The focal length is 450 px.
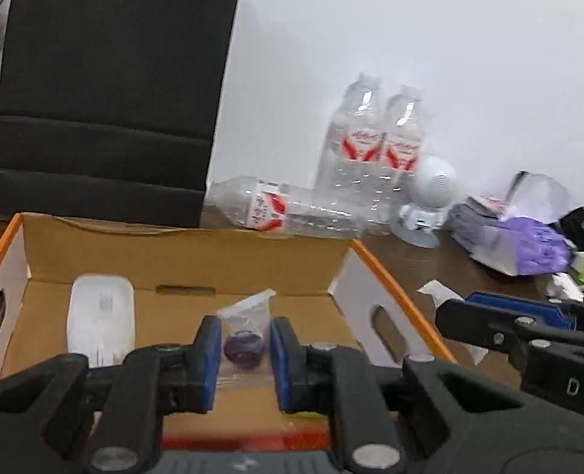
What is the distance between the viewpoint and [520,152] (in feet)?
2.44

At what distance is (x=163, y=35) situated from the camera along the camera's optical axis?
0.43 metres

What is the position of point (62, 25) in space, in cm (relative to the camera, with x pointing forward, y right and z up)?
(39.3, -24.0, 22.5)

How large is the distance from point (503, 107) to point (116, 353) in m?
0.71

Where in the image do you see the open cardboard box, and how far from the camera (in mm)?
(185, 260), 417 mm

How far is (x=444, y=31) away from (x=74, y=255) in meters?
0.59

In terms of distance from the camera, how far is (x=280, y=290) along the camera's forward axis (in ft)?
1.53

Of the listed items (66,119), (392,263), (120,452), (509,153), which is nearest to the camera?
(120,452)

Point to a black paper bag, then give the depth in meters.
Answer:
(115, 86), 0.438 meters

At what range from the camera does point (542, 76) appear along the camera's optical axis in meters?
0.68

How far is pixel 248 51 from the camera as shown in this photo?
564mm

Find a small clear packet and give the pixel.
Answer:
(243, 339)

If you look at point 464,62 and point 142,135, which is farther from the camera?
point 464,62

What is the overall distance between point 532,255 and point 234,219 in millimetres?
434

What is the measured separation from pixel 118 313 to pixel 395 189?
494mm

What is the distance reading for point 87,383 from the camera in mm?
86

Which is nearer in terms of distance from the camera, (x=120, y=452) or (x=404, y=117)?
(x=120, y=452)

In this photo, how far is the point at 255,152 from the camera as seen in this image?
63.5 centimetres

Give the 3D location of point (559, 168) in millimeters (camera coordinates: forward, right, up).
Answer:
(789, 547, 130)

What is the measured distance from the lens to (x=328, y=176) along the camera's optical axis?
2.111 feet
